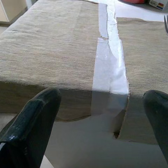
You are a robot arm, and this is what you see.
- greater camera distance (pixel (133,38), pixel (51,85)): Pixel (133,38).
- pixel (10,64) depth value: 20.3 centimeters.
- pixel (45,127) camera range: 7.7 centimeters.
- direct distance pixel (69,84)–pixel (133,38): 16.6 centimeters.
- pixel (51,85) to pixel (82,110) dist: 6.3 centimeters.
